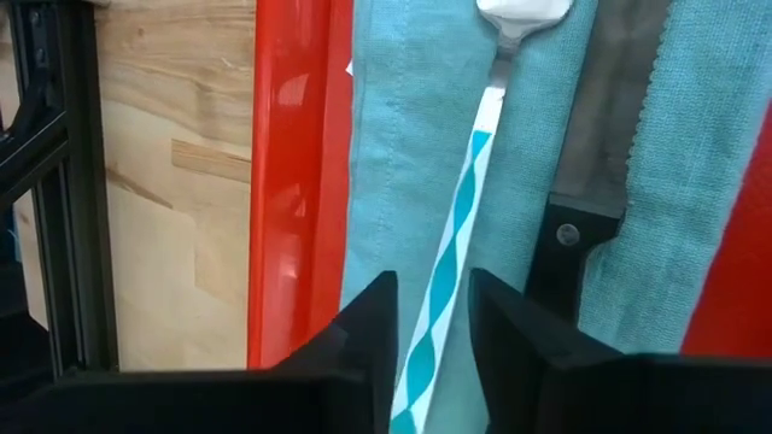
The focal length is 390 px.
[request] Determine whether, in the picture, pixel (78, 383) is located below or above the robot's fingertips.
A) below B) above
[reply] A) below
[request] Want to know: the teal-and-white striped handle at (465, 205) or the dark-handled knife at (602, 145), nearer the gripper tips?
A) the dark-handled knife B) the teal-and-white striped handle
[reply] B) the teal-and-white striped handle
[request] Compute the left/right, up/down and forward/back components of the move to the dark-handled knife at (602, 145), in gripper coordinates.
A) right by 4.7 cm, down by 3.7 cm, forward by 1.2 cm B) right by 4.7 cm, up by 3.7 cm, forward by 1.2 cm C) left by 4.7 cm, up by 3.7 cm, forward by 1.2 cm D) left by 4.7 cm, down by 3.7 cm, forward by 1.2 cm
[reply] B) right by 4.7 cm, up by 3.7 cm, forward by 1.2 cm
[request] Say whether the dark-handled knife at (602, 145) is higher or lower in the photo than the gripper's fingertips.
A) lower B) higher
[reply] B) higher
